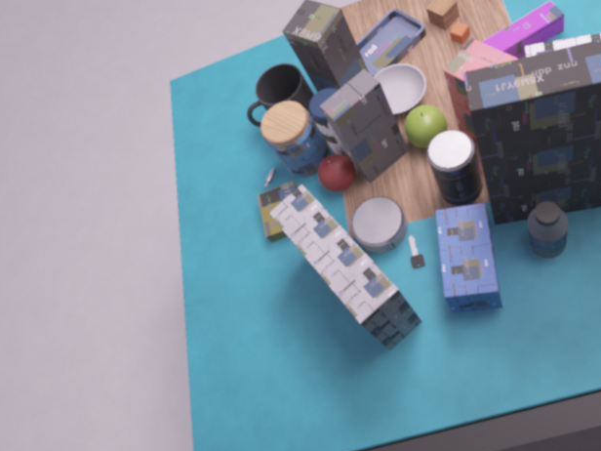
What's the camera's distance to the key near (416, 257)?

Approx. 35.0 in.

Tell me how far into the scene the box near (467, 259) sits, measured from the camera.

Approx. 30.8 in.

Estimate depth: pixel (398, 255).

Approx. 35.6 in.

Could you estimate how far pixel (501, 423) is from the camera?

Approx. 16.2 in.

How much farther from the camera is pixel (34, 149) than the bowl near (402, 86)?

Approx. 66.4 in.

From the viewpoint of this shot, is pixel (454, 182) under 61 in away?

Yes.

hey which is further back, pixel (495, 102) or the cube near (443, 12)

The cube near (443, 12).

